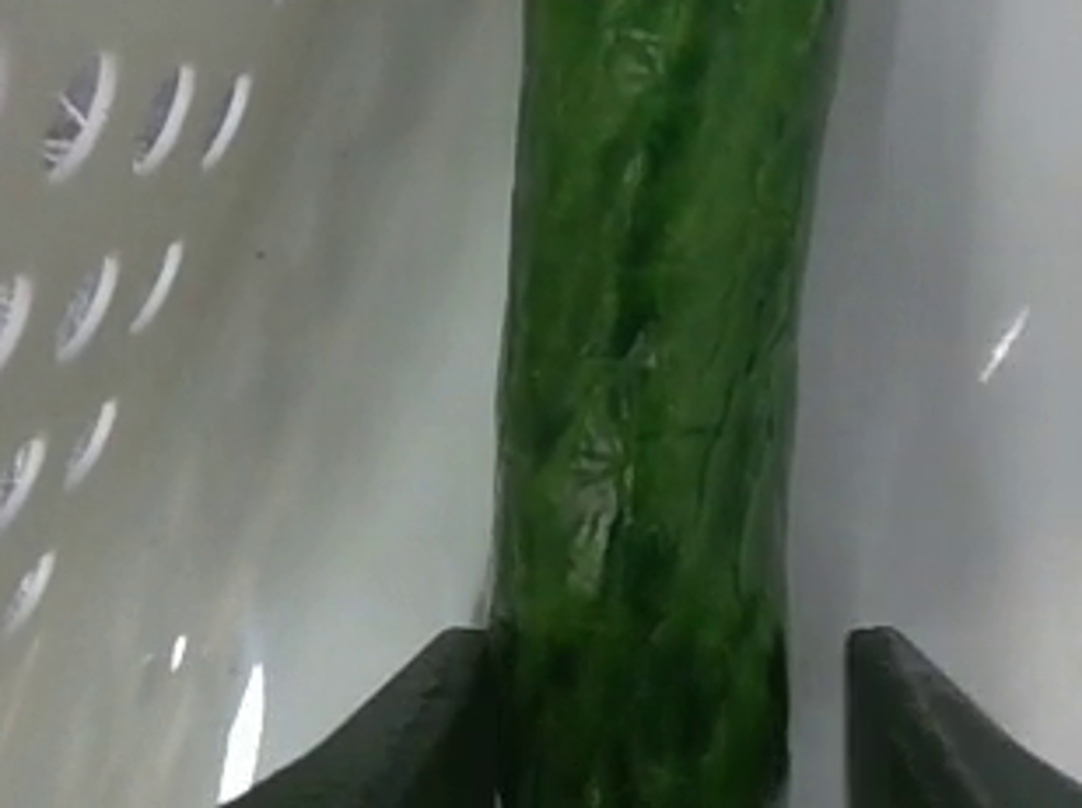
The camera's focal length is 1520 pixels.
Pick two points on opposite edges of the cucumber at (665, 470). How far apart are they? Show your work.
True size ≈ 2.4 cm
Edges: (499, 454), (784, 482)
Apparent size = sqrt((784 - 499)^2 + (482 - 454)^2) = 286 px
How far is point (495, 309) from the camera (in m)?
0.148
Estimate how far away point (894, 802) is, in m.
0.109
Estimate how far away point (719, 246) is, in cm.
11.9
